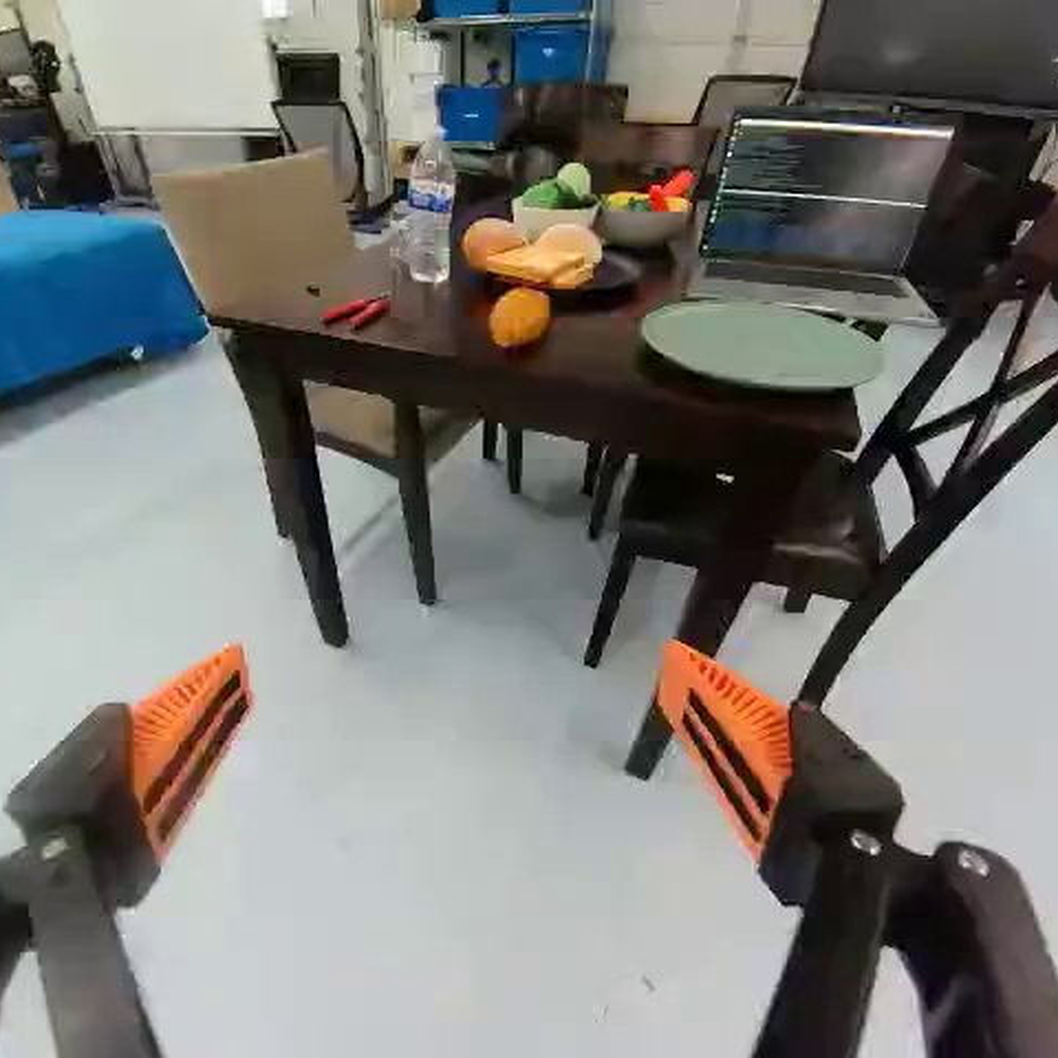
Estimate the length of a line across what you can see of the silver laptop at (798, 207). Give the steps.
True span ≈ 28.7 cm
Edge pixels: (715, 197), (920, 223)
Span in the image = √((920 − 715)² + (223 − 197)²) = 207 px
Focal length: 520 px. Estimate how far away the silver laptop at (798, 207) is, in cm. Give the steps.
Depth = focal length × true span / span in the image = 520 × 28.7 / 207 = 72.1 cm
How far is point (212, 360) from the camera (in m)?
2.32
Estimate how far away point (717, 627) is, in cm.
65.3
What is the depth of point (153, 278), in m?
2.05
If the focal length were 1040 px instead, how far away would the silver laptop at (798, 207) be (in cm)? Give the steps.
Depth = focal length × true span / span in the image = 1040 × 28.7 / 207 = 144.2 cm
